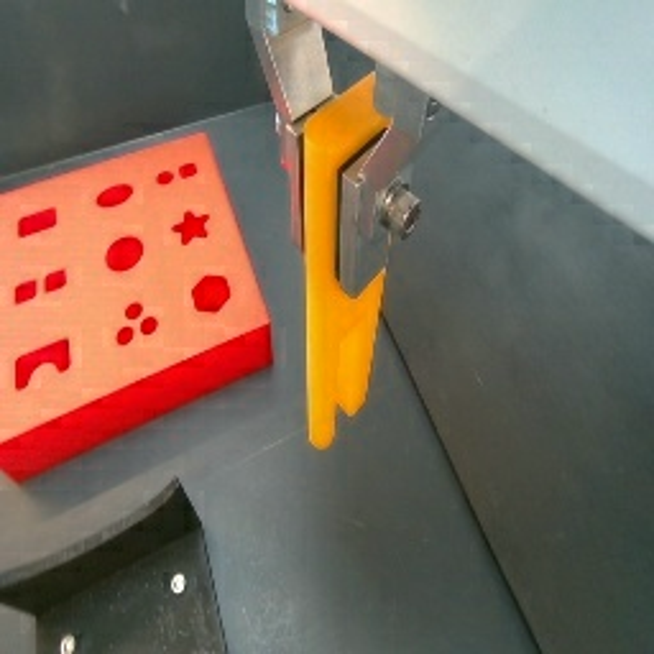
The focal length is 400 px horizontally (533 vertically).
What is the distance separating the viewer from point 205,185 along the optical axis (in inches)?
16.78

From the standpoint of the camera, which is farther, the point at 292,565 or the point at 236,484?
the point at 236,484

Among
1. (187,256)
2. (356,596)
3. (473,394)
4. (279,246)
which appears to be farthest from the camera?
(279,246)

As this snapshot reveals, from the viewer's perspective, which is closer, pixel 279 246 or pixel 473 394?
pixel 473 394

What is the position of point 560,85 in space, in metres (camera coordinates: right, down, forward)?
(0.037, -0.028, 0.061)

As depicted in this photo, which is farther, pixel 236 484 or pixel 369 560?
pixel 236 484

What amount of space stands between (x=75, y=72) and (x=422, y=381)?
0.487m

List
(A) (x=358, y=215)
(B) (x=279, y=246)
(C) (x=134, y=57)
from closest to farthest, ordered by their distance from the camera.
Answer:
(A) (x=358, y=215) < (B) (x=279, y=246) < (C) (x=134, y=57)

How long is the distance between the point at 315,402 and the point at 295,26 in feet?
0.431

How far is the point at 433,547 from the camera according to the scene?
1.039 feet

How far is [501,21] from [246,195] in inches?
18.02

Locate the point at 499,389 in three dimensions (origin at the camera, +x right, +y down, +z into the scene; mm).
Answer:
(145, 38, 320)

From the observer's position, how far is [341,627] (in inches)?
11.41

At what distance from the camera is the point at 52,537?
311mm

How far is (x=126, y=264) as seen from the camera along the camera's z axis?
1.243ft

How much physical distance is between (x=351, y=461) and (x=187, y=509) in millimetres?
138

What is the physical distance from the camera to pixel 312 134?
0.384 ft

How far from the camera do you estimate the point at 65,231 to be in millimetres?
391

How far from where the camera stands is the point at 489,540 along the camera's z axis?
311 millimetres

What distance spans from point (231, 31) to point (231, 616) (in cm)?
51.2

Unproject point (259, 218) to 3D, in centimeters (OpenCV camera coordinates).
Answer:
(-7.2, -9.8, 47.8)

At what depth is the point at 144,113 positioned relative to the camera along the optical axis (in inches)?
20.86

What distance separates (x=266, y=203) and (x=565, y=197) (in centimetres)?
31.8
